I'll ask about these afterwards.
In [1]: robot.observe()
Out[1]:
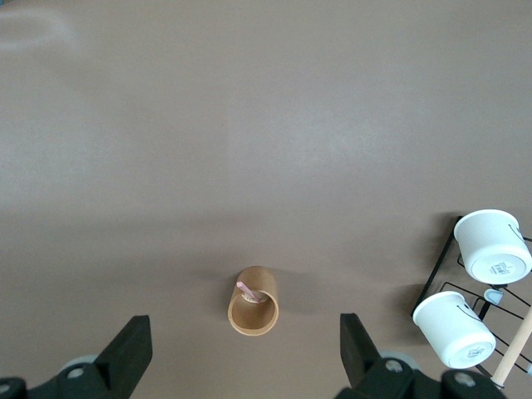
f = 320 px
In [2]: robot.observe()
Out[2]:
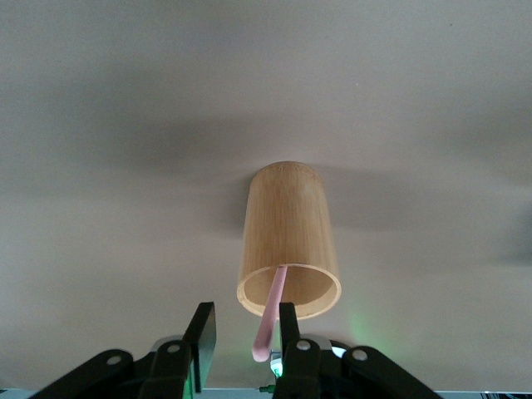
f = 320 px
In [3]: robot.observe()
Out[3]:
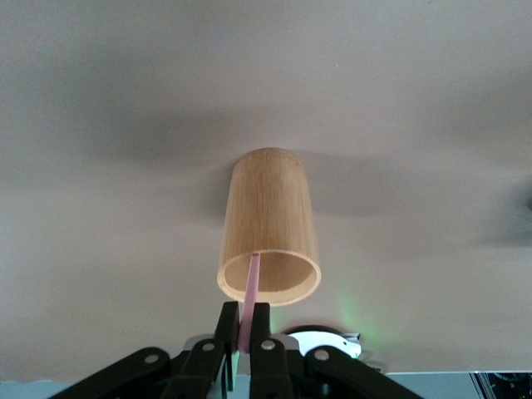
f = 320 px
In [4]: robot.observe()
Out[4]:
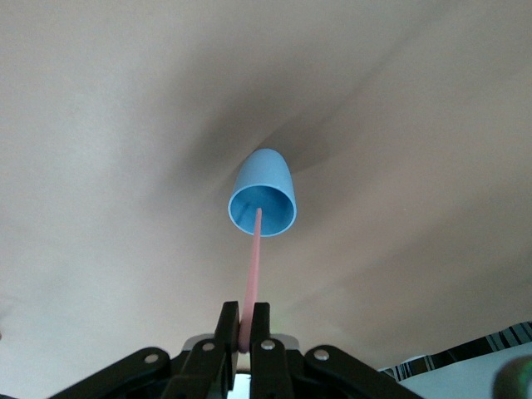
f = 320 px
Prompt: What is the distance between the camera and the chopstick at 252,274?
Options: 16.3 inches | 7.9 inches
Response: 7.9 inches

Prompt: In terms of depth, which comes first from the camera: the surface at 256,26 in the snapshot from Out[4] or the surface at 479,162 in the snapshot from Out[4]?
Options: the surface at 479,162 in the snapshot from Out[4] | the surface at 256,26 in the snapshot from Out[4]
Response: the surface at 256,26 in the snapshot from Out[4]

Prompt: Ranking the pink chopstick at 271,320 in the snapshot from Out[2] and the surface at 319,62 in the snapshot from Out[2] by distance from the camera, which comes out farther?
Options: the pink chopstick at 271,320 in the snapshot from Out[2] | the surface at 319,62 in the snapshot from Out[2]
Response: the surface at 319,62 in the snapshot from Out[2]

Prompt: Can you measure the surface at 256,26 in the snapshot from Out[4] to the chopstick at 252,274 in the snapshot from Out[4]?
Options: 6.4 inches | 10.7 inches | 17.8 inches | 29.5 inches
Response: 10.7 inches

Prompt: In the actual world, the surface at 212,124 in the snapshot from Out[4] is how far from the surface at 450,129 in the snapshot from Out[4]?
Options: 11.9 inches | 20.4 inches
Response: 11.9 inches

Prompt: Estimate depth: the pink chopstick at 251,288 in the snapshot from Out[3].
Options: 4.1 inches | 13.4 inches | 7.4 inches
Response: 7.4 inches

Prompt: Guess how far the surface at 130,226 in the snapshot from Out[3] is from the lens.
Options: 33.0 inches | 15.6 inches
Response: 15.6 inches

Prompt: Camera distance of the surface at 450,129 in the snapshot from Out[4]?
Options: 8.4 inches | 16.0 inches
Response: 16.0 inches

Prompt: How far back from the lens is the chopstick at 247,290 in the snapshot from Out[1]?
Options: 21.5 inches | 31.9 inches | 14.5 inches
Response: 21.5 inches

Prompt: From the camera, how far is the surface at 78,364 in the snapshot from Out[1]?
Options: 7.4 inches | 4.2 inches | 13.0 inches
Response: 4.2 inches

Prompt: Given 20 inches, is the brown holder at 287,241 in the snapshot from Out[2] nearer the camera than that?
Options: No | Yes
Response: Yes

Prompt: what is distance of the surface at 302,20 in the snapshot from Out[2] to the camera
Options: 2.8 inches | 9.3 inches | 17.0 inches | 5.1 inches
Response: 9.3 inches

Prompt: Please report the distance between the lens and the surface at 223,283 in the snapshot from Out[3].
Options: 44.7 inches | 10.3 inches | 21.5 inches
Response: 10.3 inches

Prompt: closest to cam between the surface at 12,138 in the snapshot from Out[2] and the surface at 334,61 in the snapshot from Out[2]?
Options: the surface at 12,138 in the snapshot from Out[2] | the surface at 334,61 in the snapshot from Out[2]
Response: the surface at 334,61 in the snapshot from Out[2]

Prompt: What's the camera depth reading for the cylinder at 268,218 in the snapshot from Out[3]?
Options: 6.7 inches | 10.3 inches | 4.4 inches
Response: 10.3 inches

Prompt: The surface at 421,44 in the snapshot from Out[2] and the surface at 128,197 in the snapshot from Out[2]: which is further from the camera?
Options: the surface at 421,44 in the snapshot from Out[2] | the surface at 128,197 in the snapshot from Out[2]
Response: the surface at 128,197 in the snapshot from Out[2]

